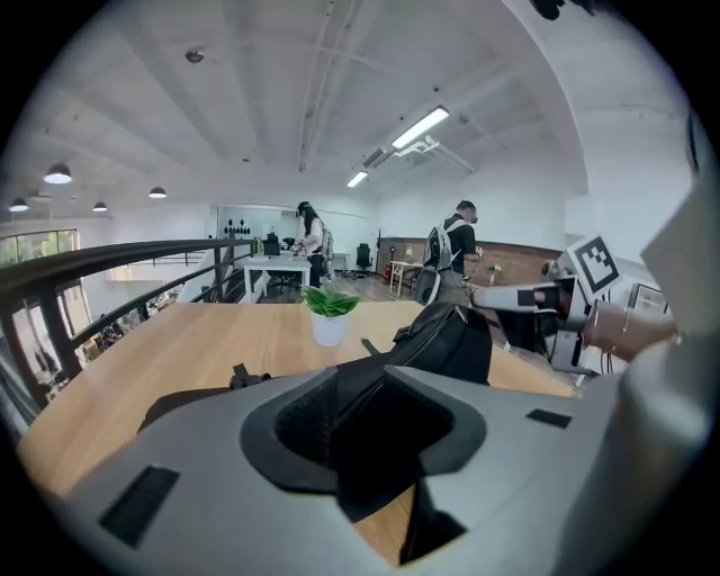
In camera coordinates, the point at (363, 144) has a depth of 328.9 centimeters.
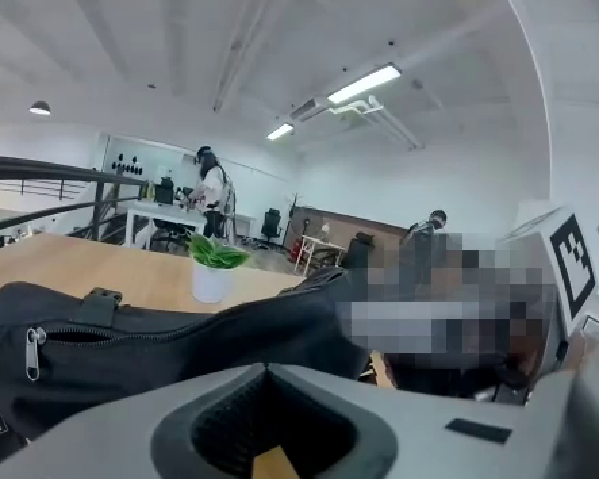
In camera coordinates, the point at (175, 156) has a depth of 532.6 centimeters.
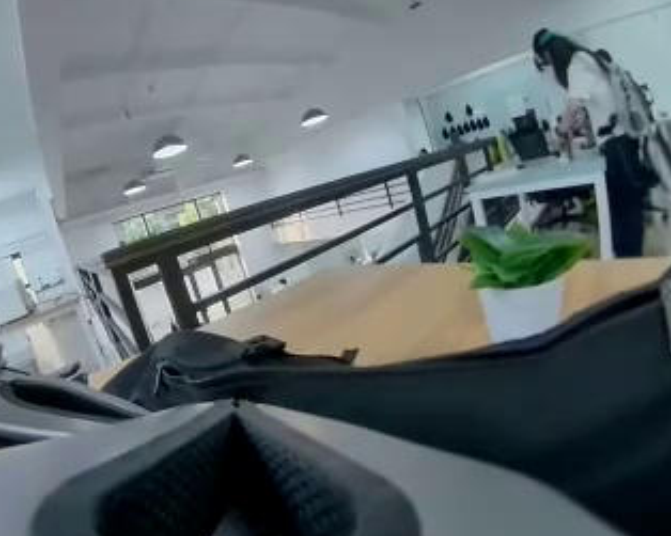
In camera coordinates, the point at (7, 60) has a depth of 198.0 centimeters.
